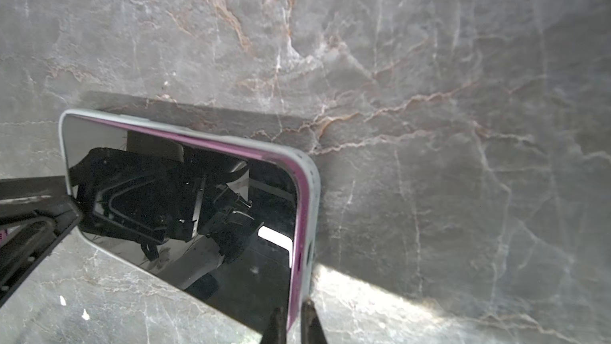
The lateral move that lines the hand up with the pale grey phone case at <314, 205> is 0.4 in right.
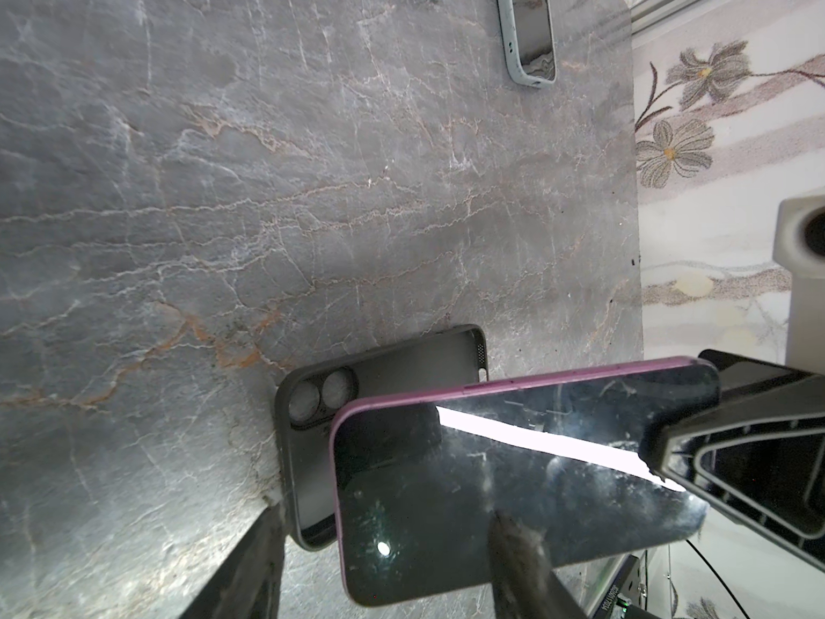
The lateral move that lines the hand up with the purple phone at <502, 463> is 1.6 in right.
